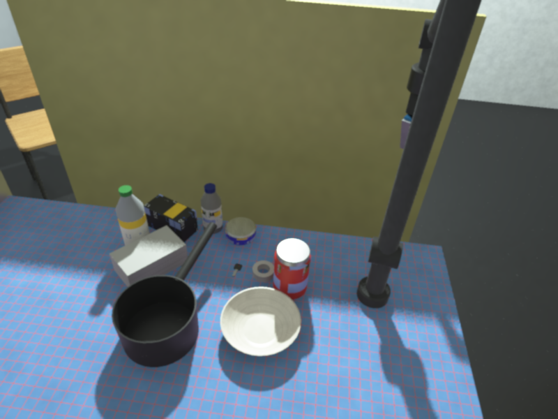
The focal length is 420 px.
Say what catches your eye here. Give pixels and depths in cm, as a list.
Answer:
- pot (160, 314): 95.6 cm
- bowl (260, 321): 95.3 cm
- bottle (131, 216): 101.4 cm

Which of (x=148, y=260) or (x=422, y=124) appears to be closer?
(x=422, y=124)

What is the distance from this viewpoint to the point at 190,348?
2.923 ft

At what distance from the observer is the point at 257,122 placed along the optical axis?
4.392 feet

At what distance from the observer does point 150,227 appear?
3.867 ft

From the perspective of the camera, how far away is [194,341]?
904 millimetres

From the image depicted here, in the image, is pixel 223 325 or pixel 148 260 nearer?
pixel 223 325

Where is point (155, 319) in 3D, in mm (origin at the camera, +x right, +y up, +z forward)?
(-281, -249, 945)

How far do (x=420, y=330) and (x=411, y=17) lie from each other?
2.584ft

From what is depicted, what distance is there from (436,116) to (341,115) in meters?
0.638

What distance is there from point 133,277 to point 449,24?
817mm

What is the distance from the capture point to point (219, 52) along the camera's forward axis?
1.206m

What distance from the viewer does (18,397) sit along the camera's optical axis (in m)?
0.804

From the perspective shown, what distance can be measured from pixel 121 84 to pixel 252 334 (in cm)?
88.8

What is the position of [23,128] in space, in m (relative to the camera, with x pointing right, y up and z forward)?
(-1.493, 0.475, 2.434)

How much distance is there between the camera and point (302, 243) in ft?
3.179

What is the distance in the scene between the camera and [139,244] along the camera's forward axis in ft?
3.416

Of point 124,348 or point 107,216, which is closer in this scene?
point 124,348
